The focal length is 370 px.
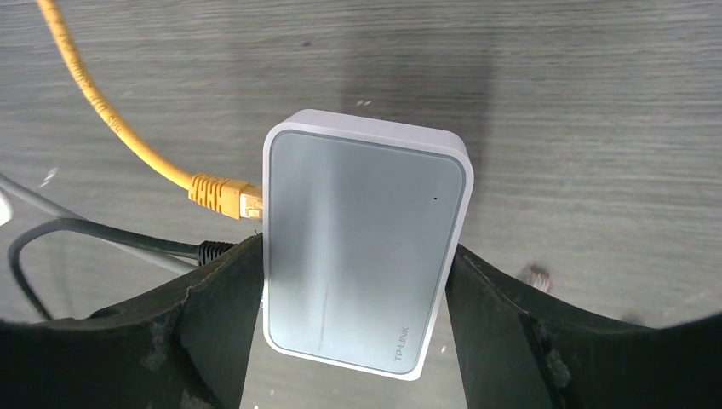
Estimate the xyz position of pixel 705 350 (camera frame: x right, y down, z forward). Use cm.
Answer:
(3.7, 1.6, 4.0)

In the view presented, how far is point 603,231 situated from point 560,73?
0.08 meters

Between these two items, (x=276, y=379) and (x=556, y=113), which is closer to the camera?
(x=556, y=113)

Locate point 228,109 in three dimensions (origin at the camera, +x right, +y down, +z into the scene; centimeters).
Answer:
(-7.7, -5.5, 21.1)

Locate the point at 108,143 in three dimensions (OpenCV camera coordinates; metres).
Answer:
(-0.171, -0.042, 0.245)

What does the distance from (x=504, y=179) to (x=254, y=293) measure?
12.8cm

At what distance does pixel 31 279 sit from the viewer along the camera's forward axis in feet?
1.07

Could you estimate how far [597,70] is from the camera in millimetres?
155

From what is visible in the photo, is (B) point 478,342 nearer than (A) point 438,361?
Yes

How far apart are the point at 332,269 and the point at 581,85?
0.13 metres

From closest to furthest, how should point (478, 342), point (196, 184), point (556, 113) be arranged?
1. point (478, 342)
2. point (196, 184)
3. point (556, 113)

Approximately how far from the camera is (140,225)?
0.26 m

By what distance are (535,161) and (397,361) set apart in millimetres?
111

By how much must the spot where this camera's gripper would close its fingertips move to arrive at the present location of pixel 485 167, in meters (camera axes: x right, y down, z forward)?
(0.064, -0.036, 0.032)

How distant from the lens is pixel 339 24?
0.583ft

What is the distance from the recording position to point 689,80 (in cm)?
14.8

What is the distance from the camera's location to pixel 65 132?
253mm

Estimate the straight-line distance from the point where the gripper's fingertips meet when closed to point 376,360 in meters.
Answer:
0.05

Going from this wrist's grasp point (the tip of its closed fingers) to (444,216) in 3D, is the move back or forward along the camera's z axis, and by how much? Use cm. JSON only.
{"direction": "back", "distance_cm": 3.1}

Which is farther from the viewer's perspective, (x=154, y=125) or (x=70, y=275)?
(x=70, y=275)

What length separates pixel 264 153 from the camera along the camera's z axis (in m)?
0.12

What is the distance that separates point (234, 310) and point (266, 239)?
30 millimetres

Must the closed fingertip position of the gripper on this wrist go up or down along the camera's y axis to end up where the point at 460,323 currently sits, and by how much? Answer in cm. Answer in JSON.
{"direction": "down", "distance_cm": 2.4}

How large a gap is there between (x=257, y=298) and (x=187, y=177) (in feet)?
0.20

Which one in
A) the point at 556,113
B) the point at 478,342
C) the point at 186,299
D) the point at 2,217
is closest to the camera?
the point at 186,299

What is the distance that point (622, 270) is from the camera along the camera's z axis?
0.18m

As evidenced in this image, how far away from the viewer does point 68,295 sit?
1.045 feet
